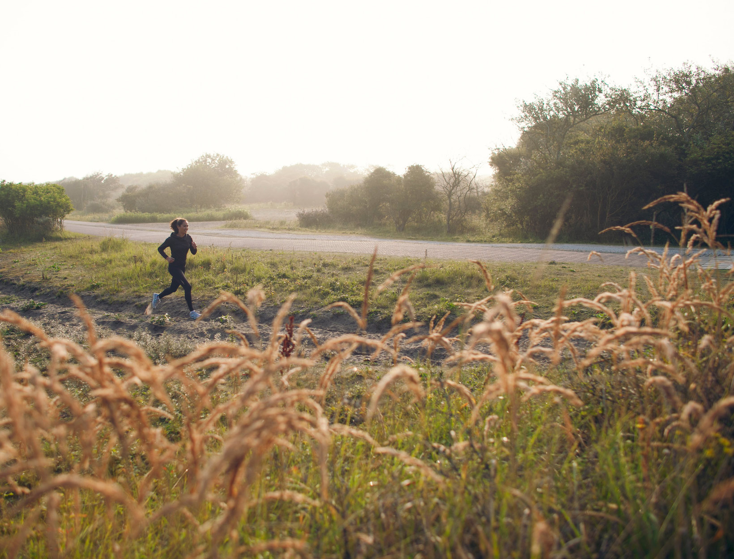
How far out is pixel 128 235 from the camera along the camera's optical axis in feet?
69.4

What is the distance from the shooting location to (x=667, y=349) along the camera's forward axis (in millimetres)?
1172

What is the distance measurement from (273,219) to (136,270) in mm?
25845

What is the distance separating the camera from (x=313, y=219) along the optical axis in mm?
28875

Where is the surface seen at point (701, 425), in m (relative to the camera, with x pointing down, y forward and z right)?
(0.37, 1.10, 0.84)

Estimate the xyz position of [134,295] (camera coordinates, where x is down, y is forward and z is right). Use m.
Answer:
(0.33, 8.77, -4.66)

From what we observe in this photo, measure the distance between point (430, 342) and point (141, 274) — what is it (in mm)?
9559

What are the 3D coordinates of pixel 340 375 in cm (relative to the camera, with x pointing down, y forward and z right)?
(83, 376, -23)

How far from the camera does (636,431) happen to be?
6.99 feet

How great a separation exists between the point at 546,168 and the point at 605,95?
7124mm

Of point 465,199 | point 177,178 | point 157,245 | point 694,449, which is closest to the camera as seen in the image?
point 694,449

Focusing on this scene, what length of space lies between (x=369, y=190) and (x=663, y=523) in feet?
86.9

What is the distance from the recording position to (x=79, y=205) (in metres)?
61.6

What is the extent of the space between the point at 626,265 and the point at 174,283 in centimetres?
934

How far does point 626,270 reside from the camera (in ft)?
29.4

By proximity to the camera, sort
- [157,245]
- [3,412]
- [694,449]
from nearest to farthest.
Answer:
1. [694,449]
2. [3,412]
3. [157,245]

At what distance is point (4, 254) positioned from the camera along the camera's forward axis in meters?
14.5

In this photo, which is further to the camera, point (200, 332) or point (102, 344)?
point (200, 332)

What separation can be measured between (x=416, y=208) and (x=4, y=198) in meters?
19.0

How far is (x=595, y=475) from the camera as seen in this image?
72.0 inches

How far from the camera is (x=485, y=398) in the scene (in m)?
1.53

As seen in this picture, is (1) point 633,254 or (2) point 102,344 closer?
(2) point 102,344

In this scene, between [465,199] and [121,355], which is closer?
[121,355]
